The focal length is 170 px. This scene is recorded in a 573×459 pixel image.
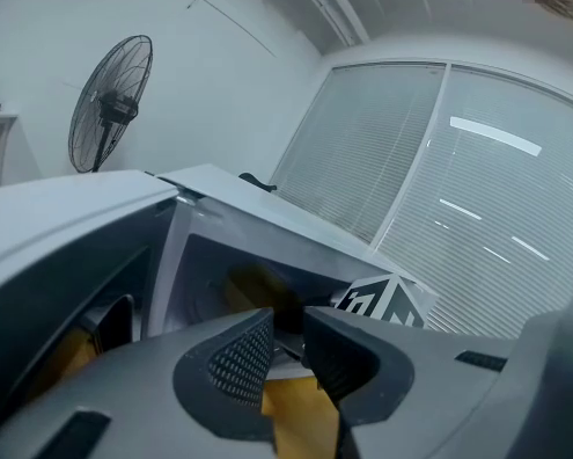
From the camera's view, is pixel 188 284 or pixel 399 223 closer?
pixel 188 284

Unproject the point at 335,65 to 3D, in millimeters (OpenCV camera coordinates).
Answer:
(482, -1624, 1299)

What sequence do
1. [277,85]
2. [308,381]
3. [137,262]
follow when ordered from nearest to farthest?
[137,262] → [308,381] → [277,85]

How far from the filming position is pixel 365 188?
0.978 metres

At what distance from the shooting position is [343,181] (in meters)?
1.088

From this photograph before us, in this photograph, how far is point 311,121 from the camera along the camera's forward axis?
1385 mm

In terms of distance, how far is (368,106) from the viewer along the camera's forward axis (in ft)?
3.389

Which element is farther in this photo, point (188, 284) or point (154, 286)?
point (188, 284)

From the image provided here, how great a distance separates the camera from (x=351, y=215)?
3.312 feet

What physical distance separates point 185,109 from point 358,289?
152.9cm

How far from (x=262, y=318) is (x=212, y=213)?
2.90 inches

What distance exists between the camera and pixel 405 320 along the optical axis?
0.396ft

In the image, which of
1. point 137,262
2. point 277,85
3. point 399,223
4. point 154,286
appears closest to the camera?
point 137,262

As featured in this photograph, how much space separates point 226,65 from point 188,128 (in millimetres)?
601

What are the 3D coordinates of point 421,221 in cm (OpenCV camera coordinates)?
(67.2, -3.3, 73.9)

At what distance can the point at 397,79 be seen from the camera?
0.893m

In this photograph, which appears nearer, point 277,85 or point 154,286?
point 154,286

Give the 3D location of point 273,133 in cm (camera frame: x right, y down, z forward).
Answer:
(-11.5, -85.4, 143.4)

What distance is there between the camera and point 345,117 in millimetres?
1157

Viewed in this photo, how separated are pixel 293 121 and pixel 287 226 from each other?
1.672 m

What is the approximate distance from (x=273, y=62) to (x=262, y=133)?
696mm

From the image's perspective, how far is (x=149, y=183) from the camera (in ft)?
0.236

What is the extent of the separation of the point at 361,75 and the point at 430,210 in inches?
49.81
